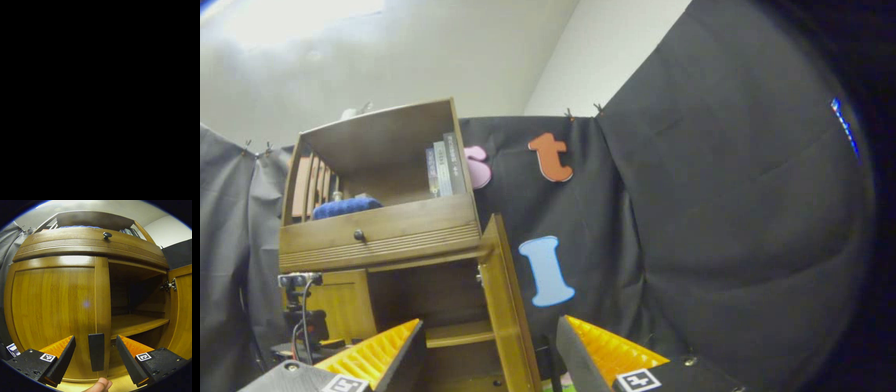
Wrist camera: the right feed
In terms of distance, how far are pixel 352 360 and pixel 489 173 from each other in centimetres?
101.3

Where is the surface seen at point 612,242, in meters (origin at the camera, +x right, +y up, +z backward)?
(0.293, -0.228, -1.095)

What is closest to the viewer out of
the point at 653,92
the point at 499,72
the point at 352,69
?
the point at 653,92

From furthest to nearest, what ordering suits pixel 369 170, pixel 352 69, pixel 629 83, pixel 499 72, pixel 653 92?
pixel 499 72, pixel 352 69, pixel 629 83, pixel 653 92, pixel 369 170

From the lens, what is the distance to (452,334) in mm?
514

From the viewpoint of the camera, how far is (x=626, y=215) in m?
1.174

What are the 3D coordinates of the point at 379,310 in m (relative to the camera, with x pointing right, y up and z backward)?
(-0.376, -0.300, -0.430)

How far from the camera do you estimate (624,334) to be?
94.7cm

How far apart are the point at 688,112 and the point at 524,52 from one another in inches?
70.30

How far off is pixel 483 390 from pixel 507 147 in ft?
3.651

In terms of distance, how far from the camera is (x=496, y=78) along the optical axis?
2240 mm

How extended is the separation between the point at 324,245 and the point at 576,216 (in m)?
0.934

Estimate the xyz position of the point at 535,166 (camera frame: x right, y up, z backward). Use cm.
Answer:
(-5.2, 15.2, -114.9)

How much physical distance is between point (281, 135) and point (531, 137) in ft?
8.635

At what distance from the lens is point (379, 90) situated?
1774 millimetres

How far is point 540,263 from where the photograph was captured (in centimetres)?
94.5

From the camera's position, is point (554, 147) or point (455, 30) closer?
point (554, 147)

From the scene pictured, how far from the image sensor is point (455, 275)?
80.8 centimetres

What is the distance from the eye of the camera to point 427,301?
2.413 feet

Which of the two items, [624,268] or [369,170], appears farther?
[624,268]

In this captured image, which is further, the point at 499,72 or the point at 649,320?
the point at 499,72

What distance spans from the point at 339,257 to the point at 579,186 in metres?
1.003

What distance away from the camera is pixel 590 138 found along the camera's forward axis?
1378 millimetres
